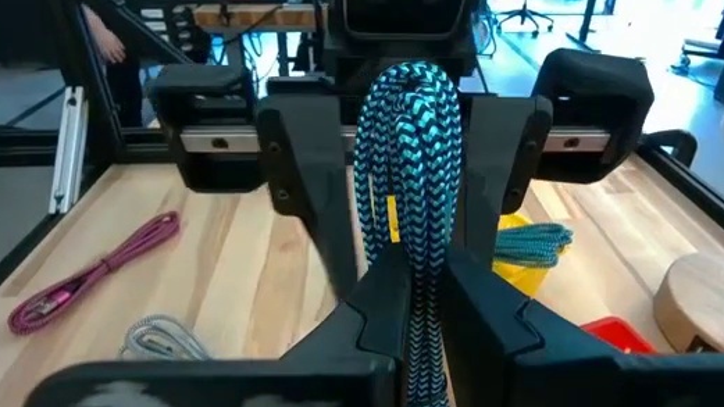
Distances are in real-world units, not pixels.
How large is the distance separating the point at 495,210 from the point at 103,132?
58.7 centimetres

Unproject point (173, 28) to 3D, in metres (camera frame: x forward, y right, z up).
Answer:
(1.633, -0.674, 0.627)

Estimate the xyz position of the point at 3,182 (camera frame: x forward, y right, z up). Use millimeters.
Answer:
(588, -449, 26)

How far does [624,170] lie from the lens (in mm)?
577

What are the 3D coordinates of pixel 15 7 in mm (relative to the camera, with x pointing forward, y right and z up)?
(3485, -2598, 1476)

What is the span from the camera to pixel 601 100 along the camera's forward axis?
0.169 meters

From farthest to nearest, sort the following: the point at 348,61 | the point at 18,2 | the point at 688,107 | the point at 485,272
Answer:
the point at 18,2
the point at 688,107
the point at 348,61
the point at 485,272

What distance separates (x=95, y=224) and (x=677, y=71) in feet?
13.777

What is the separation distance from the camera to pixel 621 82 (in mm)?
152

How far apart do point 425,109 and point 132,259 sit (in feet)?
1.445

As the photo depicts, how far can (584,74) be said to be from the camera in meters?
0.154

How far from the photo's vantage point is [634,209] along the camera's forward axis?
1.649 ft

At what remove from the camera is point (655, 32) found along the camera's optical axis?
378.3 cm

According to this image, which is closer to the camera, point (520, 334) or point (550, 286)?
point (520, 334)

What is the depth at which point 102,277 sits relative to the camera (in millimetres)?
428

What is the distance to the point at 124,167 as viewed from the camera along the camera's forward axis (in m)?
0.607

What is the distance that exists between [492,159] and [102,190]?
54.2 centimetres

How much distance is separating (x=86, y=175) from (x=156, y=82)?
0.500 m

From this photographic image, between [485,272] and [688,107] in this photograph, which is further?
[688,107]

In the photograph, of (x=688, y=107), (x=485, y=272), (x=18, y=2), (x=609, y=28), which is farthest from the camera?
(x=609, y=28)

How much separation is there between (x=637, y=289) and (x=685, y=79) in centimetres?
394.0

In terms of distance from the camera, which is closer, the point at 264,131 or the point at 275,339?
the point at 264,131

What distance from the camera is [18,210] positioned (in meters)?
0.529
